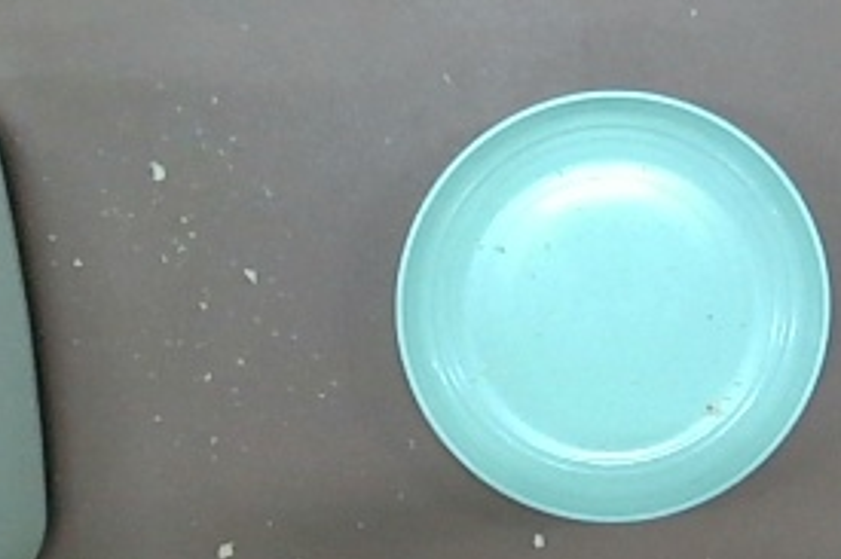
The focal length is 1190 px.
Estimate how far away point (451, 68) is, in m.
0.56
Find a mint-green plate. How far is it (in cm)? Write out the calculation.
Location: (610, 285)
Edges: (399, 306), (827, 306)
Apparent span = 827 - 399 = 428 px
Actual span ≈ 19.6 cm
Distance from the camera = focal length · actual span / apparent span = 1190 · 19.6 / 428 = 54.5 cm
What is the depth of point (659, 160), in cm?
55.0
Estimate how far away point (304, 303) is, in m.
0.56
